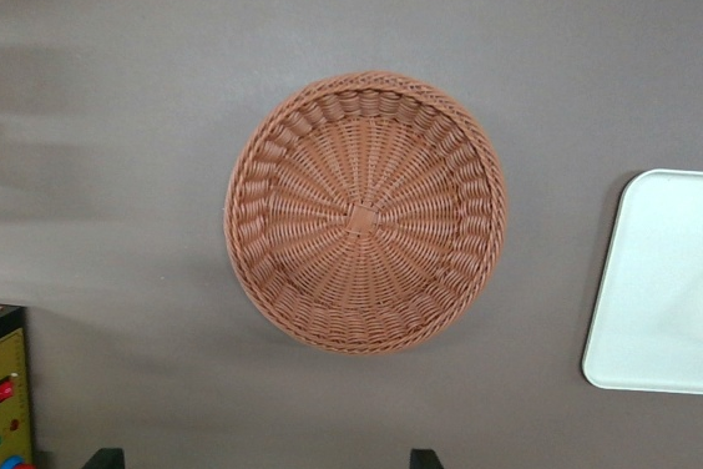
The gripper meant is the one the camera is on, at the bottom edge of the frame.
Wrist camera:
the empty basket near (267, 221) separation from fingertips:
416 millimetres
